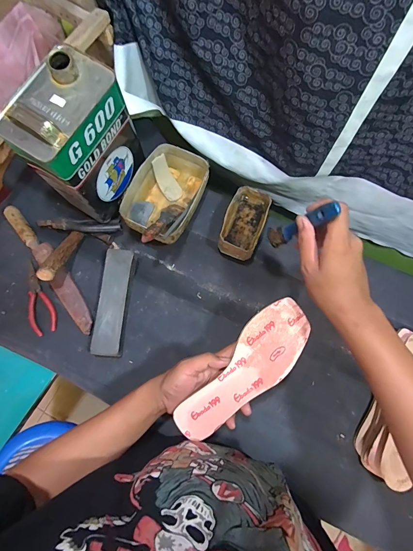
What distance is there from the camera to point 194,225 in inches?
25.21

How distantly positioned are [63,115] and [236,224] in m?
0.345

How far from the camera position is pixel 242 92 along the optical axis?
24.52 inches

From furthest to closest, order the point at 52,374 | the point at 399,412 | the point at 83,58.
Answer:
the point at 52,374, the point at 83,58, the point at 399,412

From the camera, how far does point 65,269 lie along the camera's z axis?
593 millimetres

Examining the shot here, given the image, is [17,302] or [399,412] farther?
[17,302]

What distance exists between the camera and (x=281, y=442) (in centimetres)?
54.1

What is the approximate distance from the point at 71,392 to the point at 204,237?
1.180 metres

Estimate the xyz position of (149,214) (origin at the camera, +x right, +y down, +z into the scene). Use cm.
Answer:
(-11.6, -12.4, 63.7)

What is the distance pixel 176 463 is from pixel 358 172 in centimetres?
67.7

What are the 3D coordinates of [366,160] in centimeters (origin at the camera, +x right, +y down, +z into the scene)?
(33.6, -24.2, 65.4)

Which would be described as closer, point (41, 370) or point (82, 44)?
point (82, 44)

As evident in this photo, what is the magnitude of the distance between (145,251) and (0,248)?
285mm

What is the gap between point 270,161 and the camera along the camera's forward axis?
0.732 m

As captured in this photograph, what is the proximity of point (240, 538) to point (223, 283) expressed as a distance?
0.434 m

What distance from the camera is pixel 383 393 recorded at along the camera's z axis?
33.3 centimetres

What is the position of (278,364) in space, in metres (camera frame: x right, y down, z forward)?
(0.102, 0.127, 0.443)

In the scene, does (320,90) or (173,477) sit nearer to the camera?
(173,477)

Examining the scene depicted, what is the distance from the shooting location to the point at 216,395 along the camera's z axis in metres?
0.442

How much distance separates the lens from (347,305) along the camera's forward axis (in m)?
0.359

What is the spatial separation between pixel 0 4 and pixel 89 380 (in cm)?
70.6

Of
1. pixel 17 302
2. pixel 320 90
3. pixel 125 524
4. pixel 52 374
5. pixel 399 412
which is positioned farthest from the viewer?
pixel 52 374

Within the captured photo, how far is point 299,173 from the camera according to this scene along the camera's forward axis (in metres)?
0.710
